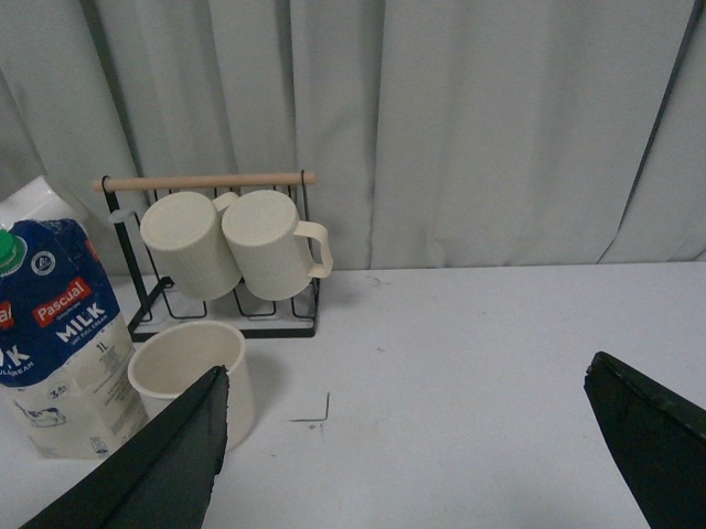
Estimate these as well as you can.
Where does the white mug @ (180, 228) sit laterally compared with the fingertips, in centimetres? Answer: 17.6 to the left
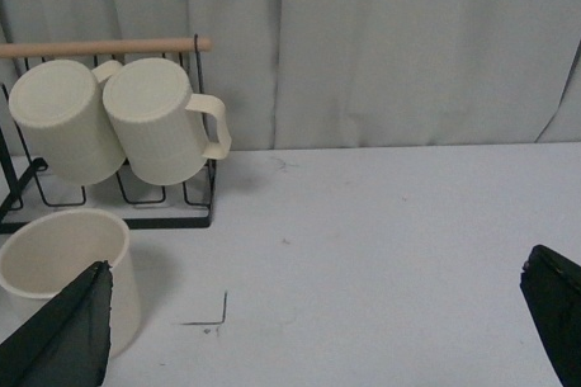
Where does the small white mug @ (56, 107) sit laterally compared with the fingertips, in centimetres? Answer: 17.5 to the left
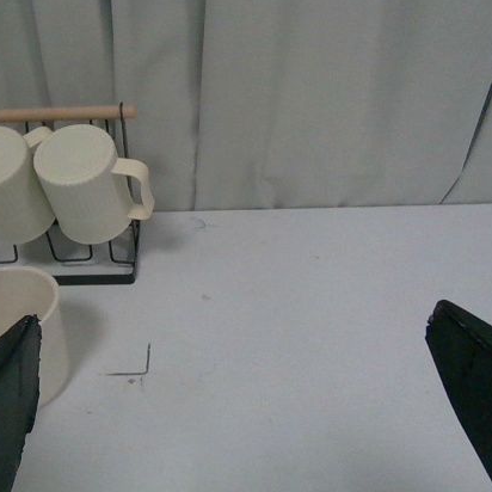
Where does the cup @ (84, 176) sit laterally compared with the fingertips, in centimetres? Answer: 9.0 to the left
